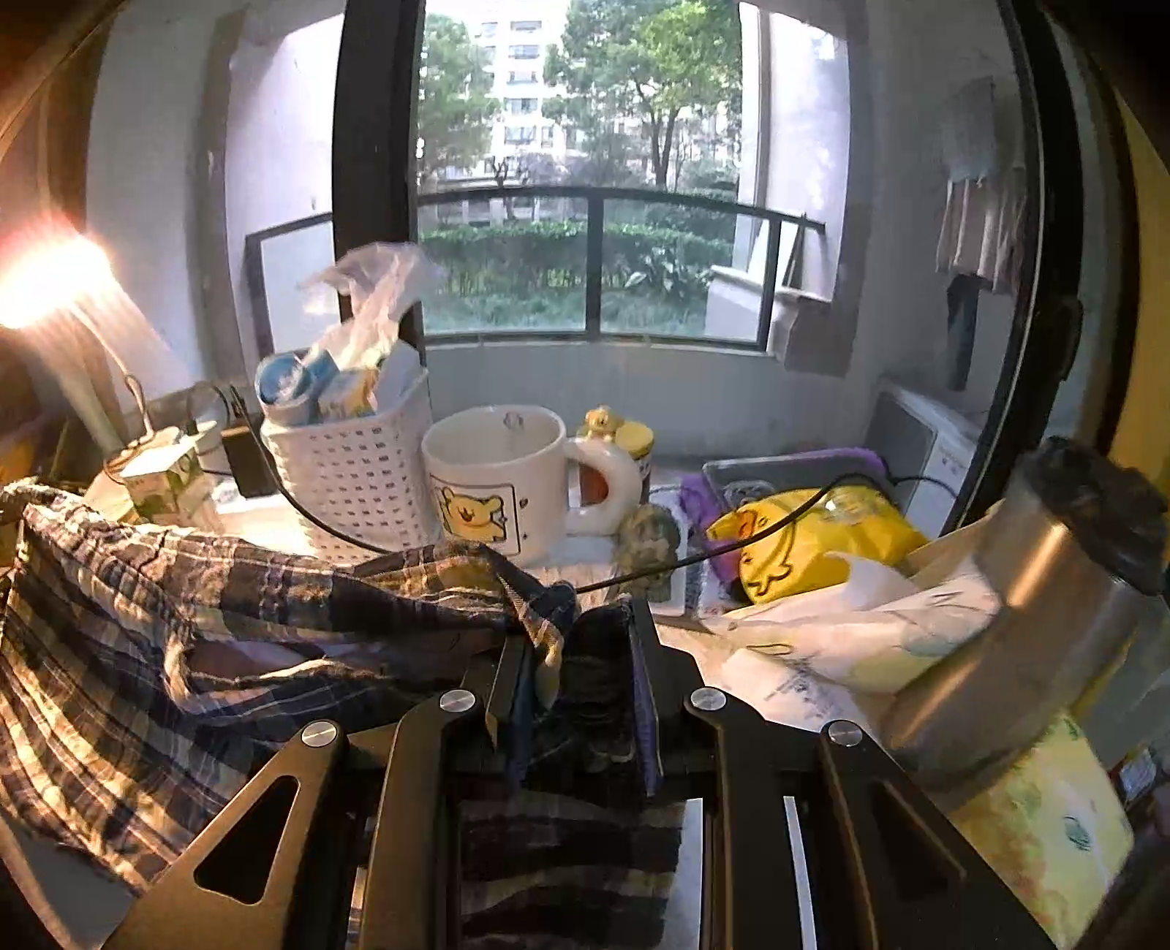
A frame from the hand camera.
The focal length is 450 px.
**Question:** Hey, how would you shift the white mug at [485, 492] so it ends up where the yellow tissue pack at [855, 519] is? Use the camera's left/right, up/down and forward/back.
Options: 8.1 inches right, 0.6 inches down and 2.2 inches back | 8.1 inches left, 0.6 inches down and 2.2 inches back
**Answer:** 8.1 inches right, 0.6 inches down and 2.2 inches back

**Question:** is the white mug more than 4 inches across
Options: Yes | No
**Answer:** Yes

